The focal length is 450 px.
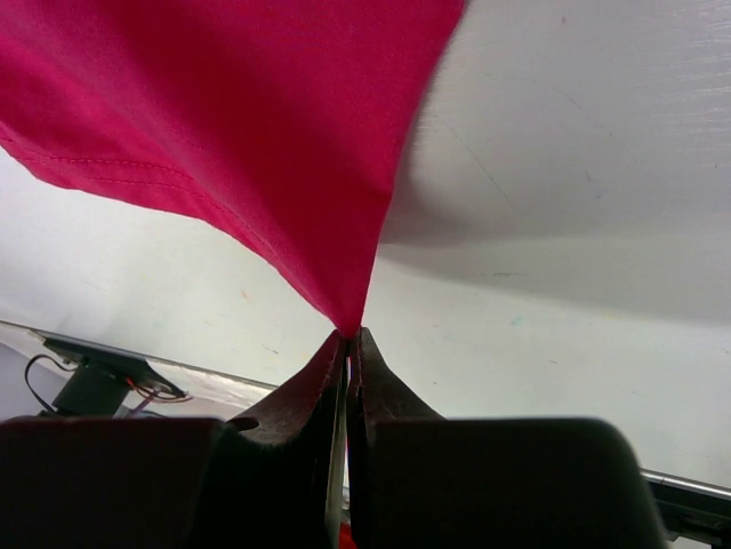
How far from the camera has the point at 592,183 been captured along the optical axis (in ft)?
0.377

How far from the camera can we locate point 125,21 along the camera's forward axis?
109 millimetres

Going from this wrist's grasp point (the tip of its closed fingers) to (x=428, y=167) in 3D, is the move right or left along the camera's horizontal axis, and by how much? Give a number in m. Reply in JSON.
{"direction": "right", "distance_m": 0.023}

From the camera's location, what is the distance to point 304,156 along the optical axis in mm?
131

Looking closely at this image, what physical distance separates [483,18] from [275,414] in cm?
8.7

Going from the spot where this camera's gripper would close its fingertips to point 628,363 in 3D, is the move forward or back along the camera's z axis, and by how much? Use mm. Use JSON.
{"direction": "forward", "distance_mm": 27}

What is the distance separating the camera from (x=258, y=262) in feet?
0.682

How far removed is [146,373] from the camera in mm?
490

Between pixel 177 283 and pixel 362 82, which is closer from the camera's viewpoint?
pixel 362 82

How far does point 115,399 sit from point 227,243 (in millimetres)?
410

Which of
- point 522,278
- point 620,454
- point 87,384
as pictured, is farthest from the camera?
point 87,384

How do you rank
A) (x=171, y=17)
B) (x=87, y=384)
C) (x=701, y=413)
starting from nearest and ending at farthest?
1. (x=171, y=17)
2. (x=701, y=413)
3. (x=87, y=384)

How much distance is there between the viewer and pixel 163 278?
263mm

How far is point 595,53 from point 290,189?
8.7cm

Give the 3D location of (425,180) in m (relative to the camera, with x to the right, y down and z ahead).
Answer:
(0.017, -0.029, 0.133)

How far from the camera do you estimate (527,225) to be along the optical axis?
0.134 meters

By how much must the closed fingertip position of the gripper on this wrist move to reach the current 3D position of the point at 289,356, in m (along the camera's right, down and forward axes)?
(-0.047, 0.033, 0.150)

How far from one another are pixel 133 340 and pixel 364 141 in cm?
37.3

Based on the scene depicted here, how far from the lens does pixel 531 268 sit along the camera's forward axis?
149 mm

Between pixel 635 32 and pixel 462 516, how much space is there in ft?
0.309

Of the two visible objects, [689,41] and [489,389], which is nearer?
[689,41]

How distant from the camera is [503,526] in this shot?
2.8cm

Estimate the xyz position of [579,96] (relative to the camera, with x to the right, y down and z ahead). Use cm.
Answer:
(4.6, -4.0, 9.8)

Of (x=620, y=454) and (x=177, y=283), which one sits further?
(x=177, y=283)

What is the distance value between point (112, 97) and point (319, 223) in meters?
0.069

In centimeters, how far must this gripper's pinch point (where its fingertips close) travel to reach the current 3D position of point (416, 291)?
4.5

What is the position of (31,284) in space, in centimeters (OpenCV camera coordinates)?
(-28.0, 0.5, 37.1)
